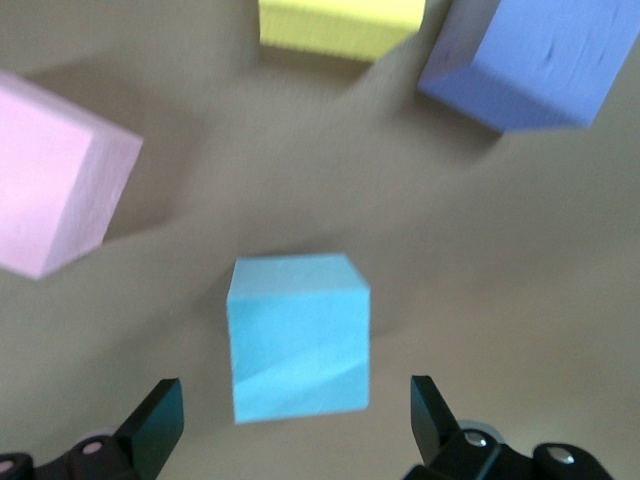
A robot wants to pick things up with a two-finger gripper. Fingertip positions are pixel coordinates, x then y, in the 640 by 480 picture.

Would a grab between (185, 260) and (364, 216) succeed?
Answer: No

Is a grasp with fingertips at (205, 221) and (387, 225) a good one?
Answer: No

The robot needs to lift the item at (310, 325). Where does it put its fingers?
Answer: [[212, 332], [375, 319]]

